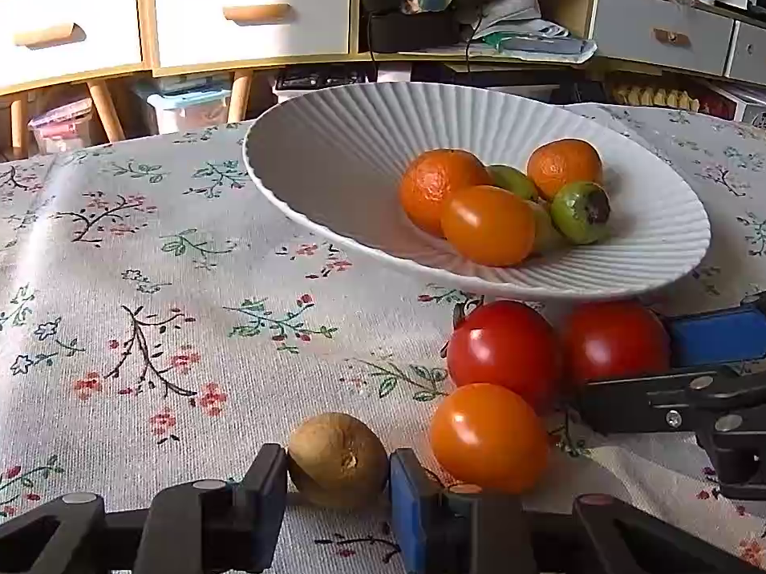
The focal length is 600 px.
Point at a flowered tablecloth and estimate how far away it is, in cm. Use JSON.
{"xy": [32, 297], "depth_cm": 22.1}
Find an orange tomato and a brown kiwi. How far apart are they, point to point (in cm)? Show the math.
Orange tomato: pixel (486, 435), depth ≈ 15.2 cm
Brown kiwi: pixel (338, 459), depth ≈ 14.2 cm
Gap across the image ≈ 3.9 cm
Depth gap = 15.2 - 14.2 = 1.0 cm
Straight-line distance = √(gap across the image² + depth gap²) = √(3.9² + 1.0²) = 4.0 cm
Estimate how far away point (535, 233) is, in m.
0.23
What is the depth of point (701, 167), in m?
0.35
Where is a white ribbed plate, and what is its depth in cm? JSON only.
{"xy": [321, 151], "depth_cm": 27.2}
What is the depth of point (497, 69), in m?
1.12
